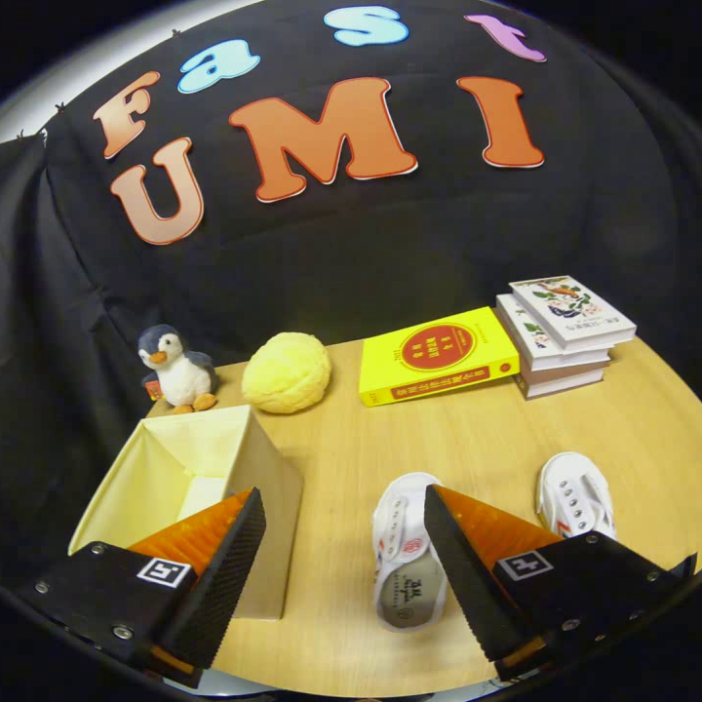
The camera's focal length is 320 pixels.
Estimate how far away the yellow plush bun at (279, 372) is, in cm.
55.2
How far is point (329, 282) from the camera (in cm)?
72.5
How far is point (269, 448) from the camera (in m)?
0.354
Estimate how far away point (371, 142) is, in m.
0.492
